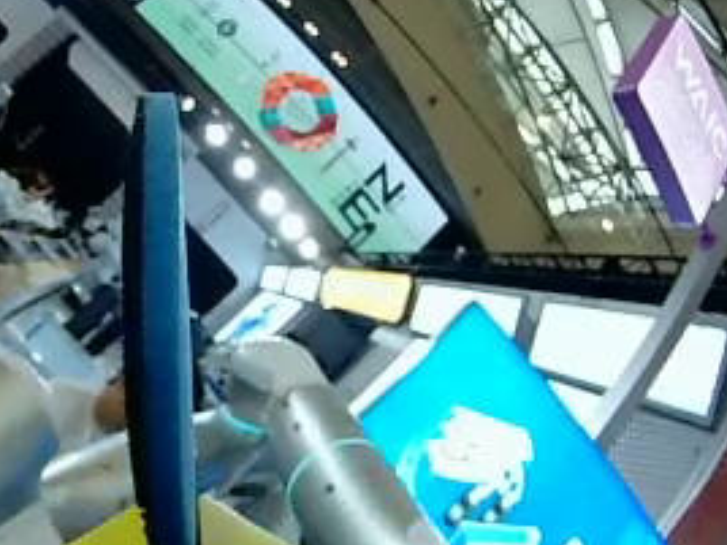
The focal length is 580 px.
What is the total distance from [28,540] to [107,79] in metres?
6.449

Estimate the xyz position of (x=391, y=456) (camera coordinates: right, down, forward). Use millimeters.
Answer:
(86, 444, 1362)

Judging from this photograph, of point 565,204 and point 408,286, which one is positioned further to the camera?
point 565,204

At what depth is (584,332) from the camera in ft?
11.186

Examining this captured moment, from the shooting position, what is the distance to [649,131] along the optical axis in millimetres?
1823

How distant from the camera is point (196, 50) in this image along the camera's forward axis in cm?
582.9

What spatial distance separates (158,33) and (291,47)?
1.505 metres

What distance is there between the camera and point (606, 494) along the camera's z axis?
1.395m

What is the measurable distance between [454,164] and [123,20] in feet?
13.215

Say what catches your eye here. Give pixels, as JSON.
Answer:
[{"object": "insole", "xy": [158, 321]}]

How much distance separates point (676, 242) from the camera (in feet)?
14.382

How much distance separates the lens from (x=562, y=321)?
3.640m

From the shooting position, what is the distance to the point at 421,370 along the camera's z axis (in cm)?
140.1

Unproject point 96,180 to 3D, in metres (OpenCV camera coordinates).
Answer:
(-2.817, -1.015, 5.608)

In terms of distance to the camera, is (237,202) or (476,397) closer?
(476,397)

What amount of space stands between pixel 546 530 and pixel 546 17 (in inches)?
210.93

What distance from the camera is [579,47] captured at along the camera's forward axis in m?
5.260

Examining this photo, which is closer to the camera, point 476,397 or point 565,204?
point 476,397
